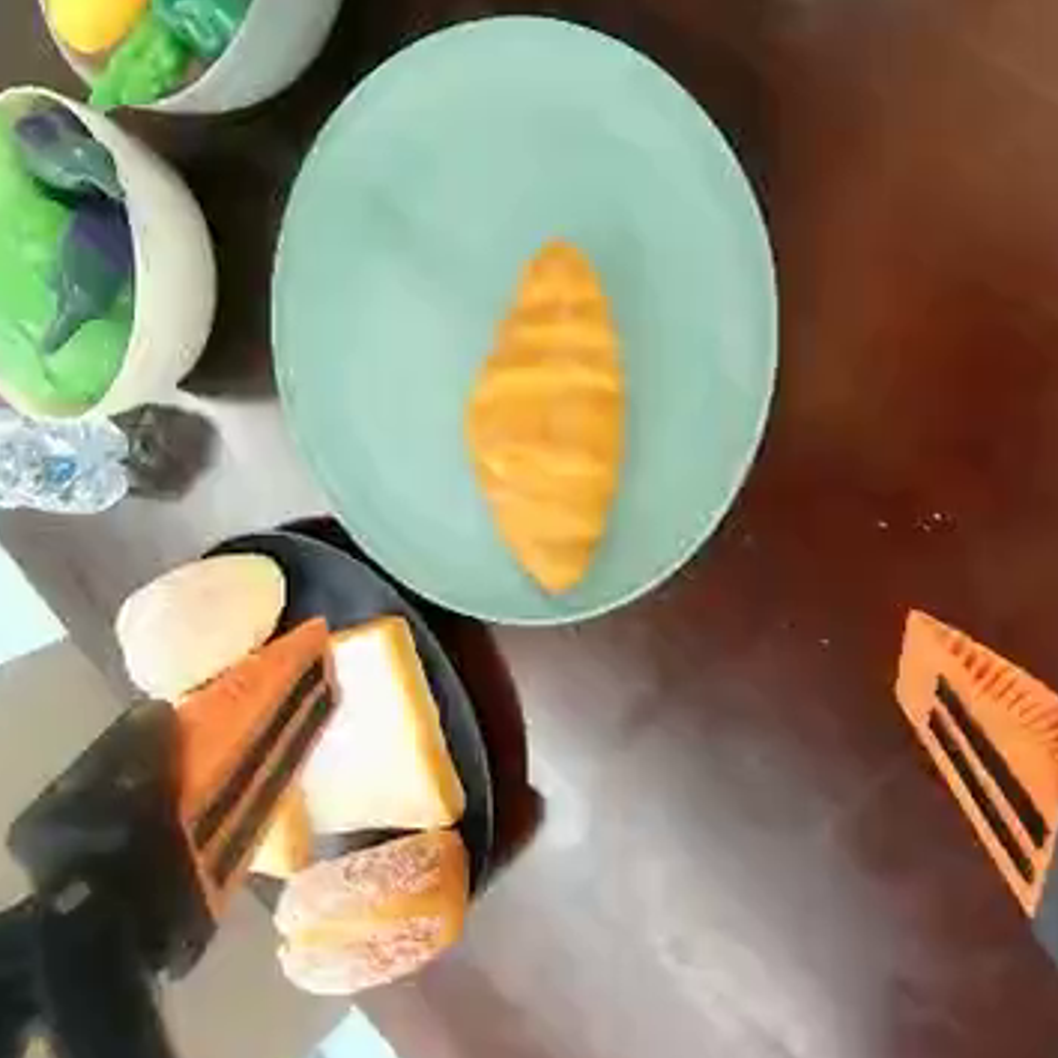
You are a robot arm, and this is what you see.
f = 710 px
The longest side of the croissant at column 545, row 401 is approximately 13 centimeters.
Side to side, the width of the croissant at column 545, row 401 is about 6 centimeters.
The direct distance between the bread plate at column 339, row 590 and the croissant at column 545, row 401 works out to 19 centimeters.
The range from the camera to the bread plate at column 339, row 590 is 39 centimeters.
